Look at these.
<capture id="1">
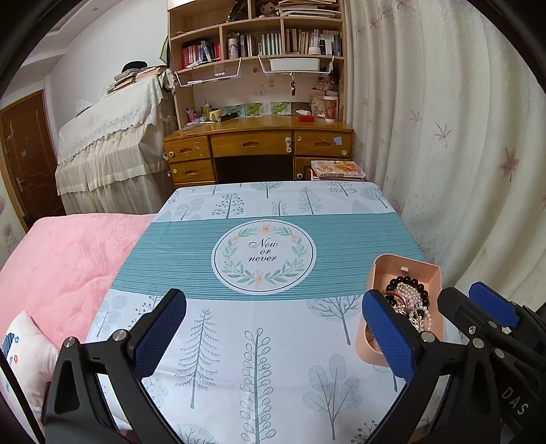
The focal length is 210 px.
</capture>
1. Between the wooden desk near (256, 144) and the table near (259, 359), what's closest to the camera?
The table.
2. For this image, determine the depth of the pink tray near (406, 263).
About 0.31m.
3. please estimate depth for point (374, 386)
About 0.20m.
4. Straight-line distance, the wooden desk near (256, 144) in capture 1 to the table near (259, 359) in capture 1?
About 1.12m.
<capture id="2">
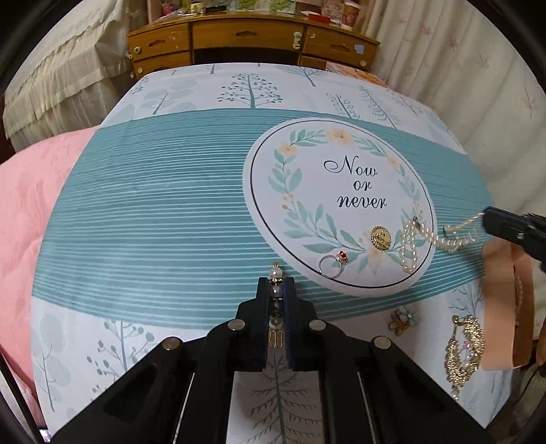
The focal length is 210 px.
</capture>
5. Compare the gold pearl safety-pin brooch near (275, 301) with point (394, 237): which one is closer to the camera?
The gold pearl safety-pin brooch near (275, 301).
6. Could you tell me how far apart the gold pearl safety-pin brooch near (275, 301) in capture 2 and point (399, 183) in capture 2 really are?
About 0.18m.
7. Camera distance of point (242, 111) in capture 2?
About 0.21m.
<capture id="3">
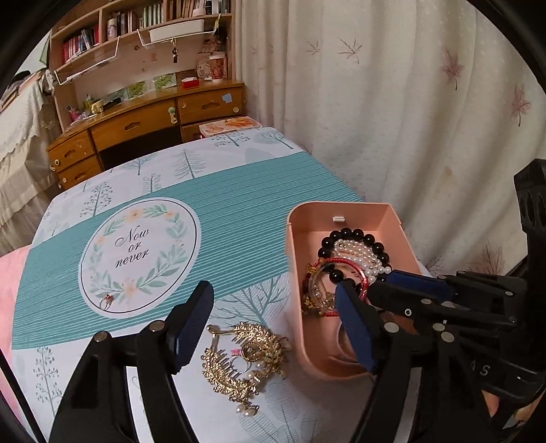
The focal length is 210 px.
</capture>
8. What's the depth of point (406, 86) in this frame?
About 0.24m.
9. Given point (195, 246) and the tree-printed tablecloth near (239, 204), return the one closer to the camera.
Point (195, 246).
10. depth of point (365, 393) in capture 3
About 0.13m.
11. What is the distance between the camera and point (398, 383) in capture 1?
About 0.19m.
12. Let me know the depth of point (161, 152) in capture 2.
About 0.18m.
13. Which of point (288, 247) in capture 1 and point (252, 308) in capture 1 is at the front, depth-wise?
Point (252, 308) in capture 1.
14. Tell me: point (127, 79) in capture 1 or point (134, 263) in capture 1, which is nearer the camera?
Point (134, 263) in capture 1.
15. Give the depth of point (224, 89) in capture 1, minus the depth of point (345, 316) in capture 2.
1.23m.
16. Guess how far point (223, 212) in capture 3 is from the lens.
About 0.28m.
